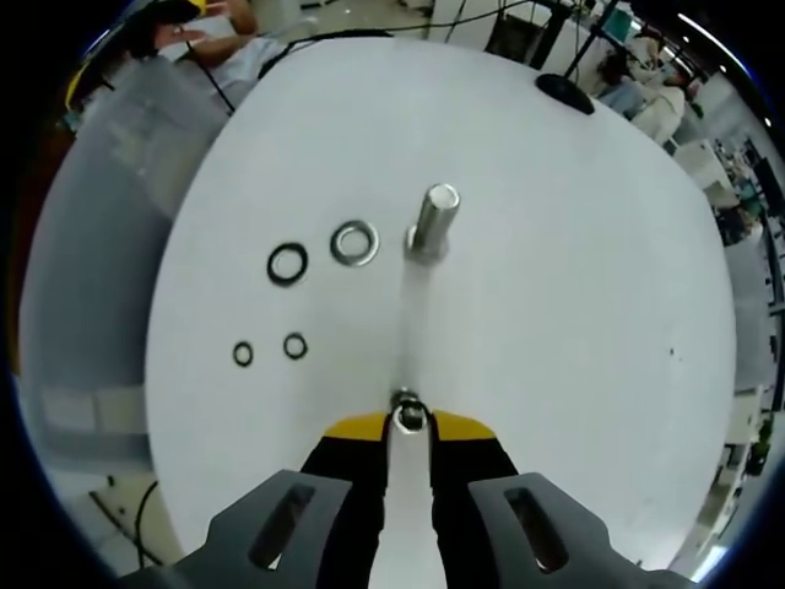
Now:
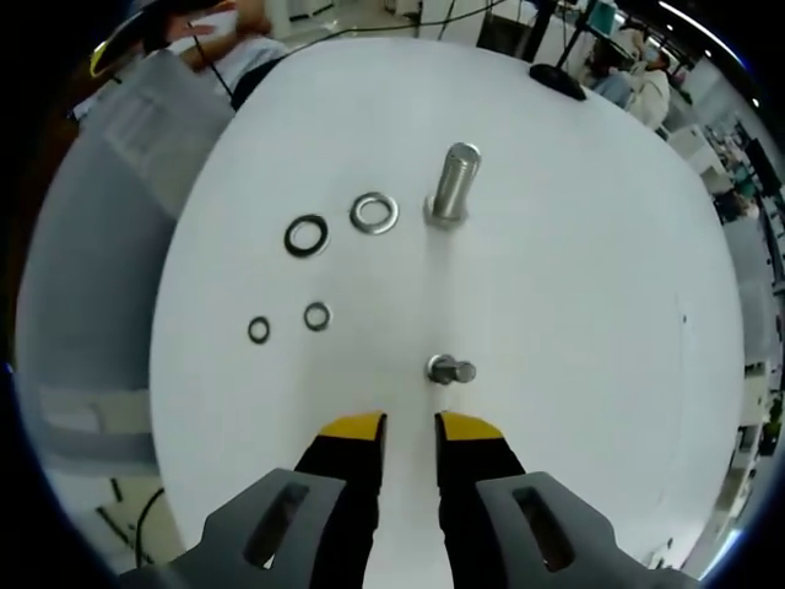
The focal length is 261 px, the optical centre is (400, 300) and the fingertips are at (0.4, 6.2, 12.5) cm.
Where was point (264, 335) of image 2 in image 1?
[248, 359]
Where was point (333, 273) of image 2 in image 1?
[312, 303]
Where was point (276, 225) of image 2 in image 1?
[259, 251]
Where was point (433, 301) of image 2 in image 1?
[407, 335]
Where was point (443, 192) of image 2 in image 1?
[421, 230]
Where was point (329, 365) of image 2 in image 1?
[307, 390]
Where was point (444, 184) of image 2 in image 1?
[422, 224]
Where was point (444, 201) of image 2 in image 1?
[423, 238]
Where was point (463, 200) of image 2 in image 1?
[443, 236]
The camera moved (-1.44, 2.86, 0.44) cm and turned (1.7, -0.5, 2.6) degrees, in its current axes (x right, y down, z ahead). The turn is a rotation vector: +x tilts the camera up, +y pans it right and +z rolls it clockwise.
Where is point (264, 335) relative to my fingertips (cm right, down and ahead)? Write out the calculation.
Same point in image 1: (248, 359)
Lens distortion: too large to triangulate
Estimated depth ≈ 15.6 cm
Right of the camera ≈ -9.0 cm
Down from the camera ≈ 2.3 cm
Offset = (right, down, depth) - fingertips = (-9.0, 2.3, 15.6) - (0.4, 6.2, 12.5) = (-9.4, -3.9, 3.1) cm
Between the fingers? no
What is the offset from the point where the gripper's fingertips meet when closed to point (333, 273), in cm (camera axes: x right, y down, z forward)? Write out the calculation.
Same point in image 1: (312, 303)
Lens distortion: small
Corrected for the turn = (312, 303) rotated by (-1.7, 0.5, -2.6) degrees = (315, 315)
Shift in y = 315 - 273 = 42 px
Pixels from centre = 315 - 300 = 15 px
Depth = (focal length * move down - pixels from centre * move ahead) / shift = (261 * 2.86 - 15 * 0.44) / 42 = (746.46 - 6.6) / 42 = 739.86 / 42 = 17.6 cm
Right of the camera ≈ -4.7 cm
Down from the camera ≈ -1.9 cm
Offset = (right, down, depth) - fingertips = (-4.7, -1.9, 17.6) - (0.4, 6.2, 12.5) = (-5.1, -8.1, 5.1) cm
Between the fingers? no
